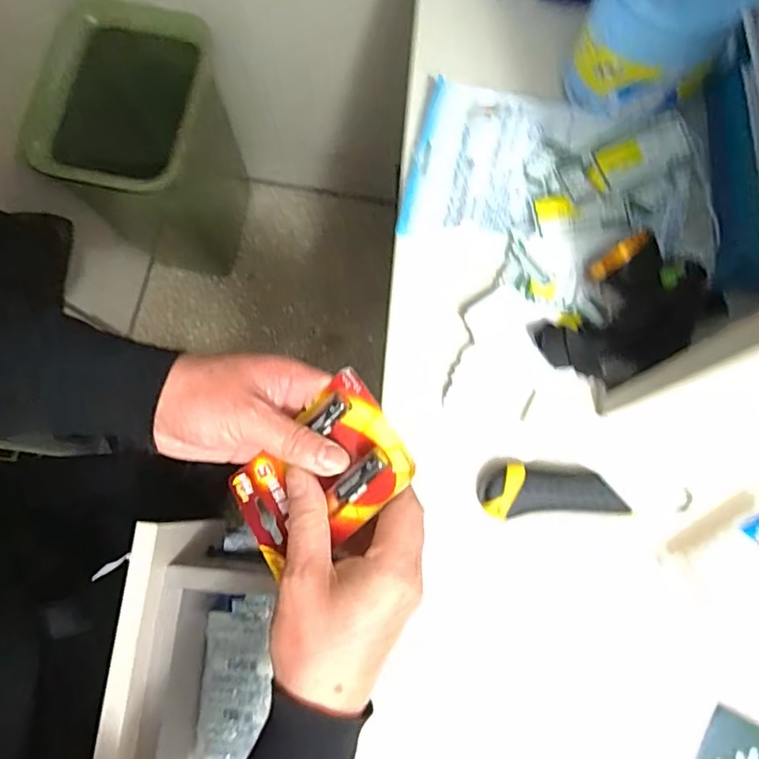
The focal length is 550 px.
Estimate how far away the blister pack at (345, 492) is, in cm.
33.6
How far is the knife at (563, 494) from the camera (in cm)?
40.2
